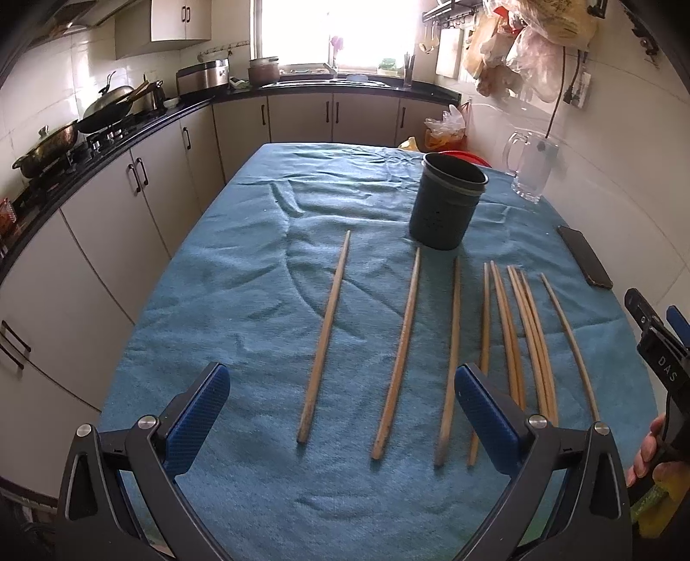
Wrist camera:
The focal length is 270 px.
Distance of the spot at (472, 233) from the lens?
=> The camera is 34.9 centimetres from the spot at (472, 233).
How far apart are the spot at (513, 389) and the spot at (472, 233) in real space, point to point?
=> 23.7 centimetres or so.
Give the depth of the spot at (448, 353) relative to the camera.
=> The camera is 22.0 centimetres from the spot at (448, 353).
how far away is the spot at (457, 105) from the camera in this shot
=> 112.8 centimetres, roughly.
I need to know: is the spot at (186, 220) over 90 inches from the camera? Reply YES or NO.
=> NO.
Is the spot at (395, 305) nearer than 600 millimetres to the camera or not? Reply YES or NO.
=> YES.
